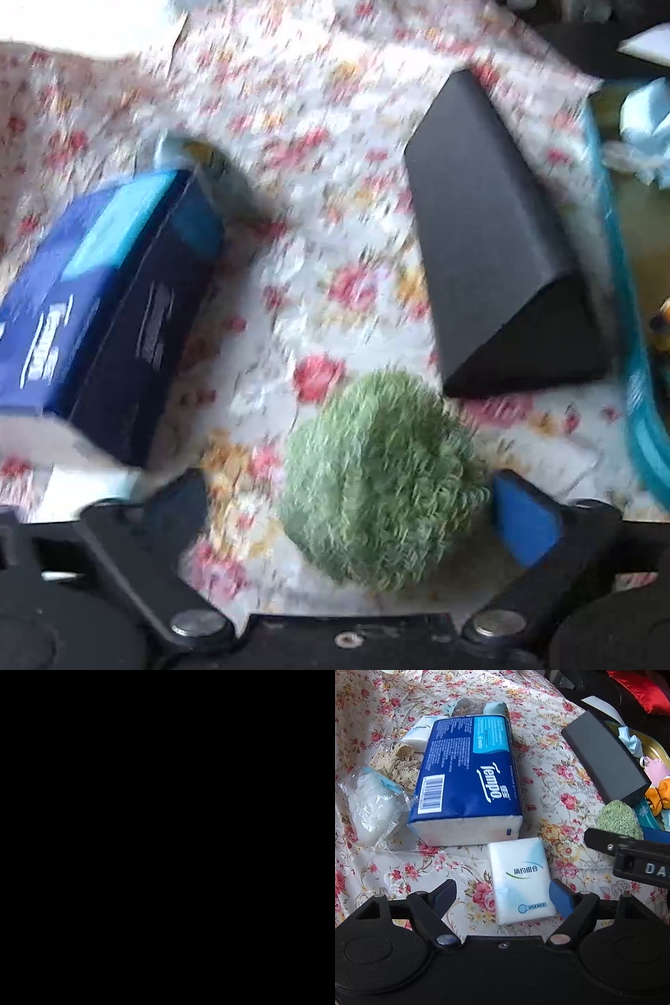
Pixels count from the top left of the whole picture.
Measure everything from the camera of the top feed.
How wide is the fuzzy green ball at pixel 381,475 where the fingers would close on it, in m? about 0.055 meters
How far is the fuzzy green ball at pixel 381,475 from me, looking through this camera, in m? about 0.123 meters
